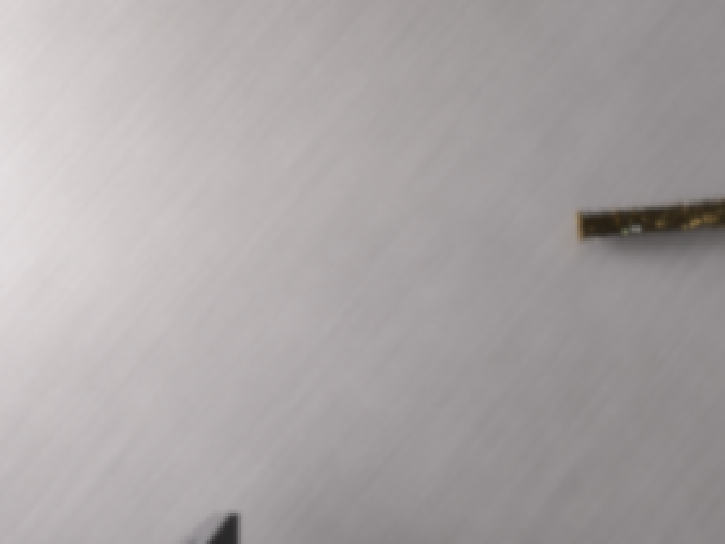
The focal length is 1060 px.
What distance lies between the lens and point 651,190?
179 mm

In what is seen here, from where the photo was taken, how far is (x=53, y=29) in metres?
0.211

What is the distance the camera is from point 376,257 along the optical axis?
190 mm

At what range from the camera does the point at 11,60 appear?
0.212m

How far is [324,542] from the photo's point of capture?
18.7 cm

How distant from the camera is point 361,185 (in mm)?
192

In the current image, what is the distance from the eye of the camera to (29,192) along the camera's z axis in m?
0.208

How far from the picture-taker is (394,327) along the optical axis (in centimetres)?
18.8
